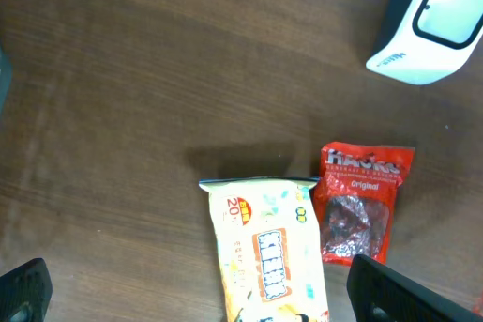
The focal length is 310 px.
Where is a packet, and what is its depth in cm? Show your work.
Pixel: (264, 219)
Endpoints: (220, 261), (319, 251)
Apparent size = √((319 - 220)² + (261 - 251)²) = 100 px
Real size ≈ 11.4 cm
Distance = focal length × real size / apparent size = 310 × 11.4 / 100 = 35.3 cm
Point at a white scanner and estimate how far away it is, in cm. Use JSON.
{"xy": [432, 25], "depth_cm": 32.4}
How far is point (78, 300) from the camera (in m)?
0.367
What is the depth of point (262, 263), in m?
0.347
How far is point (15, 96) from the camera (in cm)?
35.4
